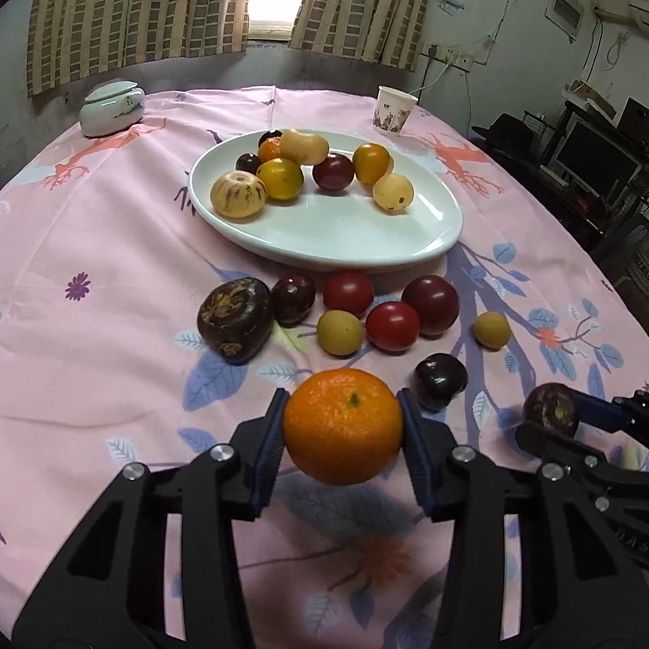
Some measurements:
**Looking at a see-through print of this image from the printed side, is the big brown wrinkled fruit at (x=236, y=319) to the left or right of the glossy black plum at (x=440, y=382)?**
Left

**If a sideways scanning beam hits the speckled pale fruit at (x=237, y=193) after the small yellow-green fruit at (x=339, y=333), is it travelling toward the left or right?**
Left

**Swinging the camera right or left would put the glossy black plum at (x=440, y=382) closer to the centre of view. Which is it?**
Right

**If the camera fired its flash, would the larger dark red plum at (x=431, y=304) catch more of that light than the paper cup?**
Yes

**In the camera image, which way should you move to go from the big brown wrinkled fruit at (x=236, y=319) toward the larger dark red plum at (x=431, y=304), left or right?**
Right

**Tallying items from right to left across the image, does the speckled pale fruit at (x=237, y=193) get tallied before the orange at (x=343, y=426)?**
No

